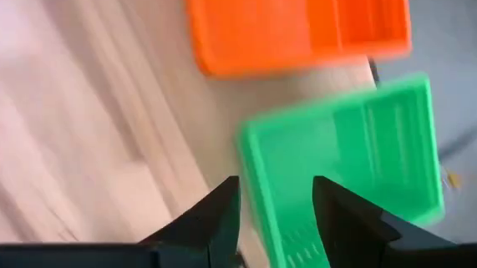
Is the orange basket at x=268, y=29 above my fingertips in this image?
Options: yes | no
yes
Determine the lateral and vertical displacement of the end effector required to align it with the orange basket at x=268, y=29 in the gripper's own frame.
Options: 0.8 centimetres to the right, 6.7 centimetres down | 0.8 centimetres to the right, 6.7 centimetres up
0.8 centimetres to the right, 6.7 centimetres up
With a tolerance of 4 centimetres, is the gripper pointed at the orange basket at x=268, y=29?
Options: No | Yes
No
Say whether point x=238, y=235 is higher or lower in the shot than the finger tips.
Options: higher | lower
lower
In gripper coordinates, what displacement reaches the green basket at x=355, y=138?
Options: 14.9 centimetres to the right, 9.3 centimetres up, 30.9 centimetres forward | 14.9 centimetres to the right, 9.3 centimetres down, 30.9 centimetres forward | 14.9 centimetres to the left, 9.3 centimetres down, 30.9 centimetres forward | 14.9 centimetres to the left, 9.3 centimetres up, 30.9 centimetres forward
14.9 centimetres to the right, 9.3 centimetres down, 30.9 centimetres forward
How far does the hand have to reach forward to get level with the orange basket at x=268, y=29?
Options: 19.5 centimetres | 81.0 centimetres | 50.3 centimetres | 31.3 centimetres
31.3 centimetres
